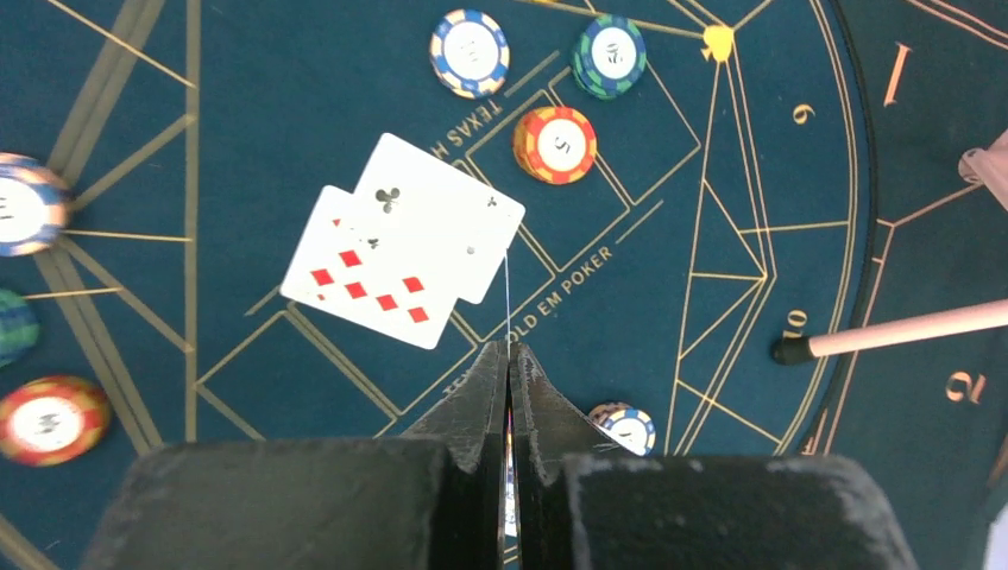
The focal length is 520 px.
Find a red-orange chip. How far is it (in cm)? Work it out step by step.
Pixel: (54, 412)
Edges: (55, 377), (55, 463)
Apparent span = 463 - 377 = 86 px
Physical span ~ 4.2 cm
Depth = focal length * physical span / apparent span = 520 * 4.2 / 86 = 25.4 cm
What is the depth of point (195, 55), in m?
0.246
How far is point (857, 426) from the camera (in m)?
0.403
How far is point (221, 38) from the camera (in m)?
0.248
